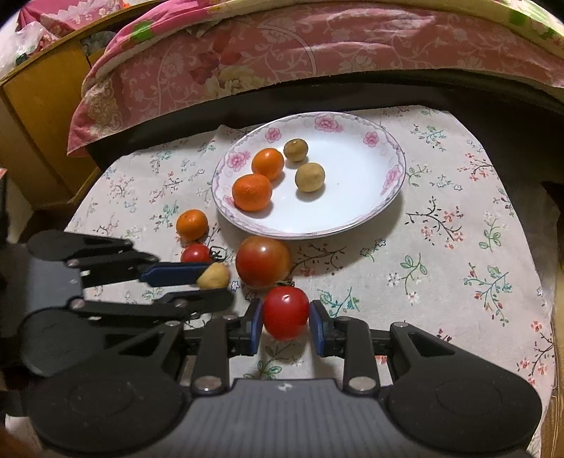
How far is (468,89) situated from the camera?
256mm

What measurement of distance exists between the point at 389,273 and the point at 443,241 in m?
0.06

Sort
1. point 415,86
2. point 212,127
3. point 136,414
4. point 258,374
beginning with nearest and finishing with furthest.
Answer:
1. point 136,414
2. point 258,374
3. point 415,86
4. point 212,127

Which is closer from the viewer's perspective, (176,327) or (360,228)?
(176,327)

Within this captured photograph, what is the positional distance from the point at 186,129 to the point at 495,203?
1.433 feet

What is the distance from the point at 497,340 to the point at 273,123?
12.38 inches

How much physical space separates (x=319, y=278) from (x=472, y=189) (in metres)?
0.18

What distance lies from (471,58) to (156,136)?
0.51 meters

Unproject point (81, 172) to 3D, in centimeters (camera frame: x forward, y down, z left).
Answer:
(65.7, -25.1, 70.0)

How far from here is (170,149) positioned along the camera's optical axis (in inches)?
14.46

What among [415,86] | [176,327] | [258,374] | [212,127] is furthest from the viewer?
[212,127]

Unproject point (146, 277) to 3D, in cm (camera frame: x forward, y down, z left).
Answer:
(16.3, 2.2, 9.8)

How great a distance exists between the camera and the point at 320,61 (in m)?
0.27

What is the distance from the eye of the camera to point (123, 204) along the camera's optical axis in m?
0.32

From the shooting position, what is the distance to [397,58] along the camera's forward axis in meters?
0.25

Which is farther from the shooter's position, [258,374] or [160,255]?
[160,255]

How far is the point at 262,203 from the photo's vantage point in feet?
0.76

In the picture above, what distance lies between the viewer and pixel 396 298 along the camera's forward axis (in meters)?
0.18

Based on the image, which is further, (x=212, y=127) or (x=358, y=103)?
(x=212, y=127)

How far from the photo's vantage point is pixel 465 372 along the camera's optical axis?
0.05 meters

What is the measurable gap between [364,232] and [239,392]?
7.37 inches

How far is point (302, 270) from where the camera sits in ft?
0.70

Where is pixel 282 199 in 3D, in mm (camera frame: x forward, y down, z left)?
(249, -45, 5)
